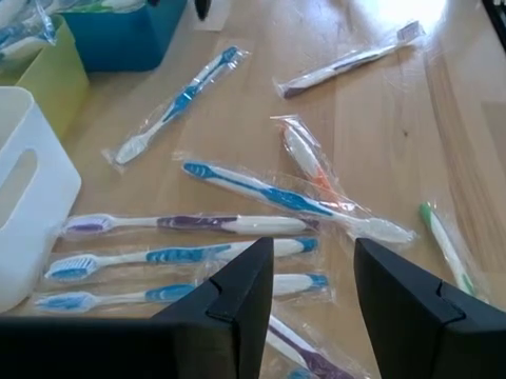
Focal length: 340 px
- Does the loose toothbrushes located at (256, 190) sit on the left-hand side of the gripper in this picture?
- Yes
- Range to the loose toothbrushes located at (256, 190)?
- Around 26.7 centimetres
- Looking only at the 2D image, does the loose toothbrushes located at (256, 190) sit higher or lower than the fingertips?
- Higher
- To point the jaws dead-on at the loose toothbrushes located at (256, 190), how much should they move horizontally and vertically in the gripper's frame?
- Left by 3.0 centimetres / down by 3.4 centimetres
